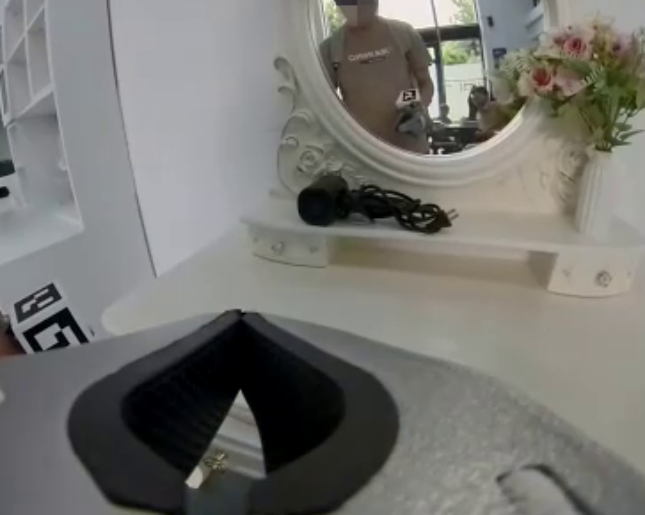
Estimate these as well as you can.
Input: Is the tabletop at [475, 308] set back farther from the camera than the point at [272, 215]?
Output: nope
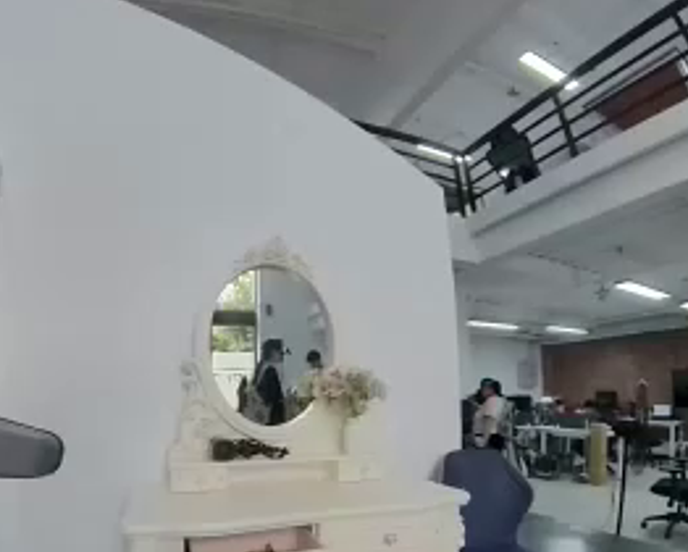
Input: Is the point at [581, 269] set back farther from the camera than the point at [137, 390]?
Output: yep
